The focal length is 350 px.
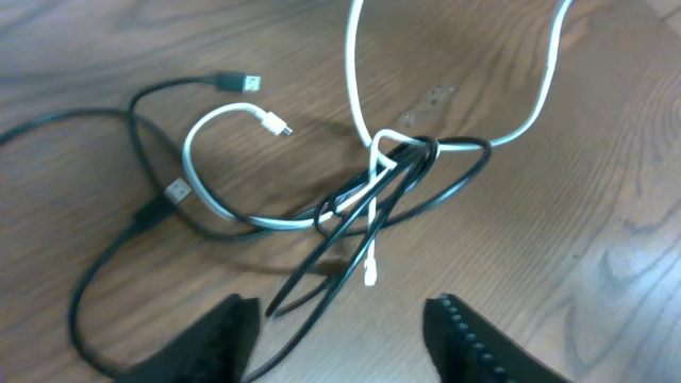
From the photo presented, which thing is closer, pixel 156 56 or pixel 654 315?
pixel 156 56

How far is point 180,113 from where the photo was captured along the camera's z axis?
269mm

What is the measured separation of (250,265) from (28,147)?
169 millimetres

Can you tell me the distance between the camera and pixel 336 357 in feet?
0.783

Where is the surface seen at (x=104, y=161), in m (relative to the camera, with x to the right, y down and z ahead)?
(-0.168, -0.022, 0.241)

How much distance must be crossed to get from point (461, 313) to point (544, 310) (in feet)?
0.904

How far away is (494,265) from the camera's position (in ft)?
0.989

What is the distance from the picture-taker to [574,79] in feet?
1.417

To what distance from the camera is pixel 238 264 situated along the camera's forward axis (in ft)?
0.795

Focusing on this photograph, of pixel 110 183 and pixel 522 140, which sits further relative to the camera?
pixel 522 140

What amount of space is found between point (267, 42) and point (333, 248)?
198 mm

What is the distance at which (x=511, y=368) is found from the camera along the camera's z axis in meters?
0.058

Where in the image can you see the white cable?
[351, 64]

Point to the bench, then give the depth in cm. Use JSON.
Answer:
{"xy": [96, 43], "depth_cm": 27.0}

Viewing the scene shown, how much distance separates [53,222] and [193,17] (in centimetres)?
20.1

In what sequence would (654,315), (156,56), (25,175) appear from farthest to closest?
(654,315) → (156,56) → (25,175)

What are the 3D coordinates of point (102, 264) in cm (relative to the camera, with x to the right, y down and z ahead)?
(-15.4, 4.6, 21.9)

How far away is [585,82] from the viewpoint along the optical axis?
0.436 metres

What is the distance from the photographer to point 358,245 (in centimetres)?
27.2

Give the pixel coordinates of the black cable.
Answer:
[146,216]
